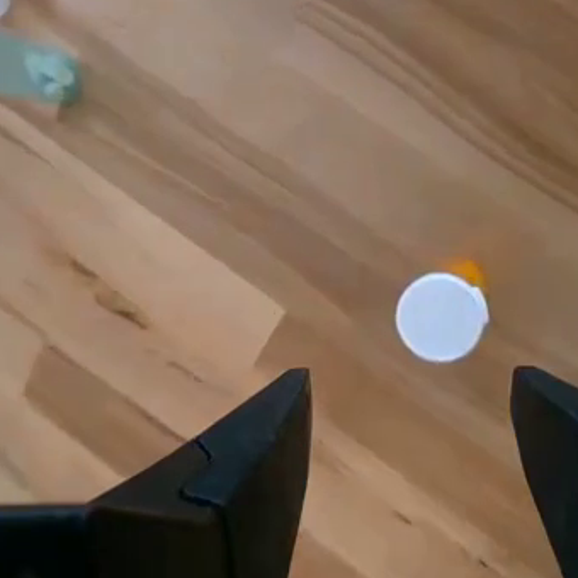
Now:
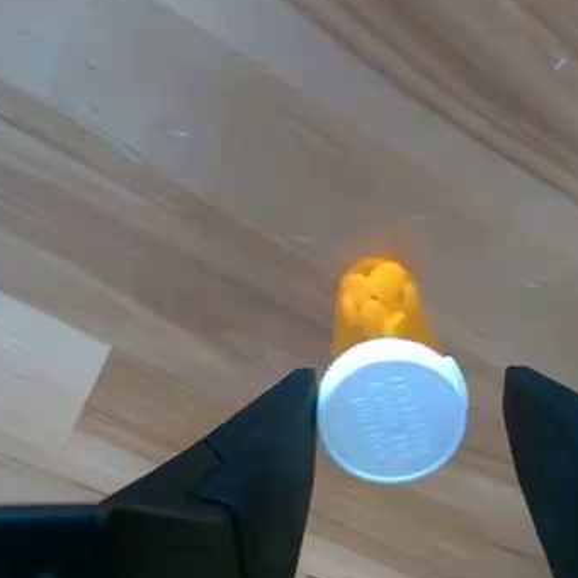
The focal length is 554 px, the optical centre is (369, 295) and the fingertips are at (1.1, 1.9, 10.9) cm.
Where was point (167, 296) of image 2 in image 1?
[323, 277]
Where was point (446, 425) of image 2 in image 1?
[468, 329]
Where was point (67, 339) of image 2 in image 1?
[258, 299]
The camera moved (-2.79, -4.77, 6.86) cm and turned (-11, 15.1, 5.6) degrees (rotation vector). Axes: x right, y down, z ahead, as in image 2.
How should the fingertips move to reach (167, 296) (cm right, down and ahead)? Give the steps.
Match in image 1: (323, 277)
Lens distortion: small
With the camera's turn undone = (323, 277) rotated by (11, -15.1, -5.6) degrees = (158, 176)
Parallax in y = 176 - 296 = -120 px
Pixels from centre = 176 - 295 = -119 px
Depth = (focal length * move down - pixels from centre * move ahead) / parallax = (554 * (-4.77) - (-119) * 6.86) / (-120) = (-2642.58 - (-816.34)) / (-120) = -1826.24 / (-120) = 15.2 cm
Right of the camera = (x - centre x) * depth / focal length = (167 - 369) * 15.2 / 554 = -5.5 cm
Down from the camera = (y - centre y) * depth / focal length = (296 - 295) * 15.2 / 554 = 0.0 cm
Offset = (right, down, depth) - fingertips = (-5.5, 0.0, 15.2) - (1.1, 1.9, 10.9) = (-6.6, -1.9, 4.3) cm
Is that point where the fingertips would close? no
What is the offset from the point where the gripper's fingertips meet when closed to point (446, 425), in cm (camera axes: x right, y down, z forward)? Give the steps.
Match in image 1: (468, 329)
Lens distortion: small
With the camera's turn undone = (468, 329) rotated by (11, -15.1, -5.6) degrees = (318, 219)
Parallax in y = 219 - 425 = -206 px
Pixels from centre = 219 - 295 = -76 px
Depth = (focal length * move down - pixels from centre * move ahead) / parallax = (554 * (-4.77) - (-76) * 6.86) / (-206) = (-2642.58 - (-521.36)) / (-206) = -2121.22 / (-206) = 10.3 cm
Right of the camera = (x - centre x) * depth / focal length = (446 - 369) * 10.3 / 554 = 1.4 cm
Down from the camera = (y - centre y) * depth / focal length = (425 - 295) * 10.3 / 554 = 2.4 cm
Offset = (right, down, depth) - fingertips = (1.4, 2.4, 10.3) - (1.1, 1.9, 10.9) = (0.3, 0.5, -0.6) cm
Is that point where the fingertips would close? yes
